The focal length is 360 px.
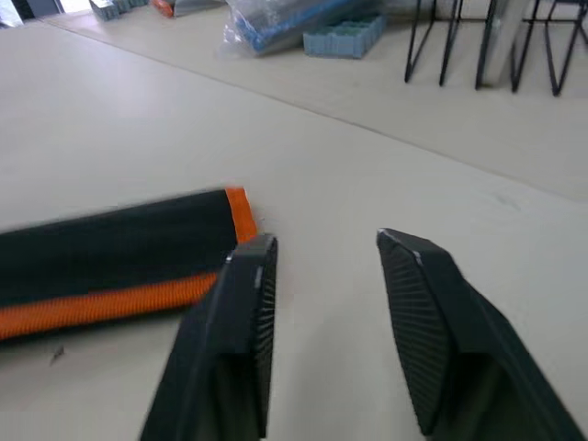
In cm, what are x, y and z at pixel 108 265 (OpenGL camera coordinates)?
(-8.5, -2.1, -16.4)

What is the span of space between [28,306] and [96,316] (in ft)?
0.104

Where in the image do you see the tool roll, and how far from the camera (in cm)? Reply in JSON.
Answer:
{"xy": [110, 262], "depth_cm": 16.5}

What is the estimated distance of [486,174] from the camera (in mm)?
202

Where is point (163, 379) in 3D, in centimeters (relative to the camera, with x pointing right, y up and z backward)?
(-2.1, -2.6, -5.8)

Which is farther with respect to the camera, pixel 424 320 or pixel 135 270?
pixel 135 270

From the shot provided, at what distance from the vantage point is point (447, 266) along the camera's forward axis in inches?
2.78

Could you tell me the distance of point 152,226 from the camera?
0.180m

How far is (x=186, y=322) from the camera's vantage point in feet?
0.212

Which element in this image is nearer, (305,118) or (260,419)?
(260,419)

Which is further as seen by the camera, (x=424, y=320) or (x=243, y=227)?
(x=243, y=227)

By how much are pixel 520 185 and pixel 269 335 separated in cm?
17.9

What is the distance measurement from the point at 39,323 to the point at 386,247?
0.140 m

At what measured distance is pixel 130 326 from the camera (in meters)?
0.156

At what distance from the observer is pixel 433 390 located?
0.065 m

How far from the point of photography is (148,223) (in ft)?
0.596

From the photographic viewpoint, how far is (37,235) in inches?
7.12

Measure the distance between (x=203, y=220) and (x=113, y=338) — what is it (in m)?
0.066
